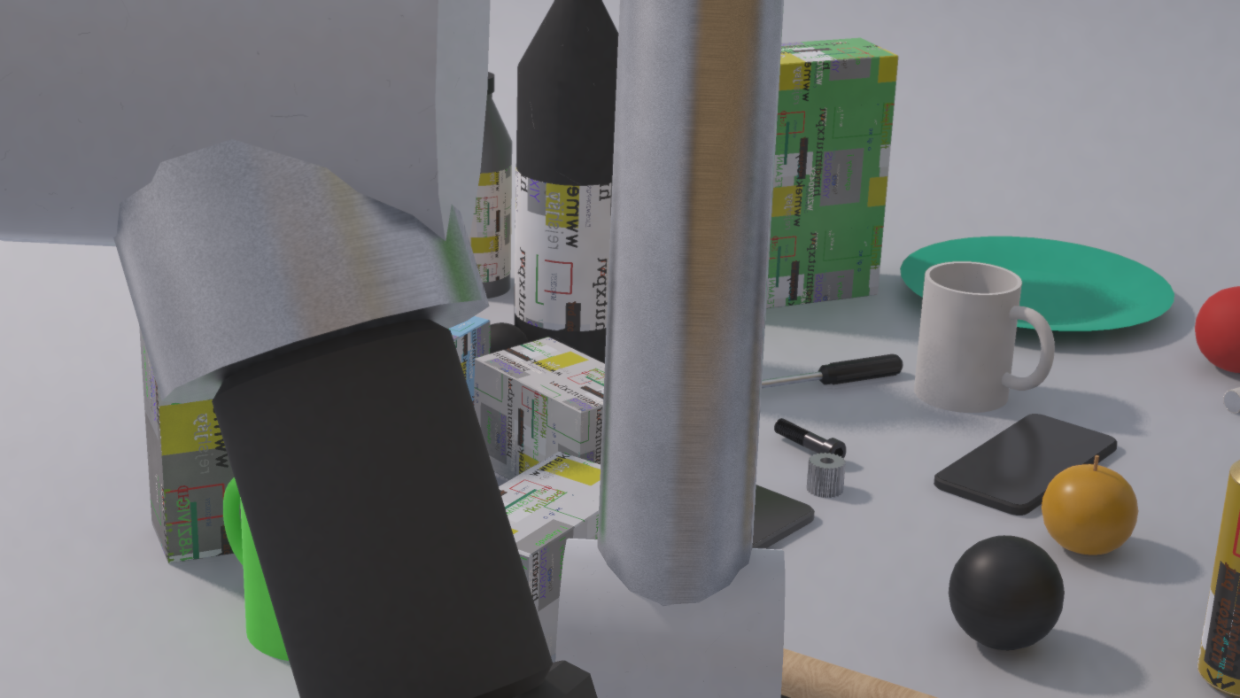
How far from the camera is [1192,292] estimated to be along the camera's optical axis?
174.5 centimetres

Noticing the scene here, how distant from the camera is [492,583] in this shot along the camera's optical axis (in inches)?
15.55

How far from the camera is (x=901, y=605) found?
1.217 metres

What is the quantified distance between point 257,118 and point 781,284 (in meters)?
1.308

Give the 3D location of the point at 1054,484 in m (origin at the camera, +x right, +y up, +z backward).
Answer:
(0.278, -0.087, -1.277)

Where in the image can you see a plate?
(1057, 280)

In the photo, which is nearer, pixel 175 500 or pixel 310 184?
pixel 310 184

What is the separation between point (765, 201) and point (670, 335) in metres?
0.071

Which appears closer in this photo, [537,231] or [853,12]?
[537,231]

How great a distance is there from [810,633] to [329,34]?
856 millimetres

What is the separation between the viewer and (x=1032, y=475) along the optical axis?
1.374 metres

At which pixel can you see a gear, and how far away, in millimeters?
(825, 475), 1345 millimeters

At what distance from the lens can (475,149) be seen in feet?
1.459

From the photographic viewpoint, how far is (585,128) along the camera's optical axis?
144.7cm

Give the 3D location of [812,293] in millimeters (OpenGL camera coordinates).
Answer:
(163, 47, -1687)

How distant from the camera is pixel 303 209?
38.3 centimetres

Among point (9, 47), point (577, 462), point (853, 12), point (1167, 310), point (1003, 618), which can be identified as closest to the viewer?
point (9, 47)

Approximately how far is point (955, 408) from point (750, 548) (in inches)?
24.73

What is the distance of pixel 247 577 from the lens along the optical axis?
1.136m
